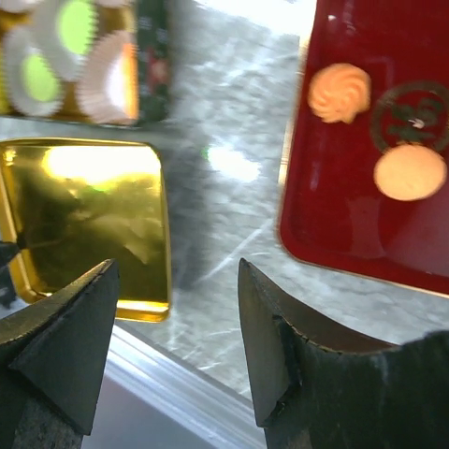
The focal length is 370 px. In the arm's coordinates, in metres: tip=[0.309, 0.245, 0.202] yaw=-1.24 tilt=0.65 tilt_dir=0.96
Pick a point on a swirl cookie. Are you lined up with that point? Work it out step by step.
Swirl cookie: pixel (339, 88)
Going straight down, the gripper lands at: (277, 170)
Gap right in the image: about 0.042 m
Gap up in the image: about 0.067 m
Image right, in the arm's axes = (cos(yaw), sin(yaw)) = (cos(-1.24), sin(-1.24)) = (0.325, -0.946)
Image up, in the arm's axes = (-sin(yaw), cos(yaw)) = (0.946, 0.325)
Move = gap right * image right + gap up * image up = 0.042 * (0.325, -0.946) + 0.067 * (0.946, 0.325) = (0.077, -0.018) m
Target = tip + move = (0.309, 0.245) + (0.077, -0.018) = (0.386, 0.227) m
Distance to move = sqrt(0.077^2 + (-0.018)^2) = 0.079 m
Lined up (within 0.02 m)? 0.079 >= 0.02, so no
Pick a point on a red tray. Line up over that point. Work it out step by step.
Red tray: pixel (416, 47)
Going straight down, the gripper lands at: (277, 170)
Gap right in the image: about 0.087 m
Gap up in the image: about 0.093 m
Image right, in the arm's axes = (cos(yaw), sin(yaw)) = (cos(-1.24), sin(-1.24)) = (0.325, -0.946)
Image up, in the arm's axes = (-sin(yaw), cos(yaw)) = (0.946, 0.325)
Move = gap right * image right + gap up * image up = 0.087 * (0.325, -0.946) + 0.093 * (0.946, 0.325) = (0.116, -0.052) m
Target = tip + move = (0.309, 0.245) + (0.116, -0.052) = (0.425, 0.193) m
Distance to move = sqrt(0.116^2 + (-0.052)^2) = 0.127 m
Lined up already (within 0.02 m)? 0.127 >= 0.02, so no
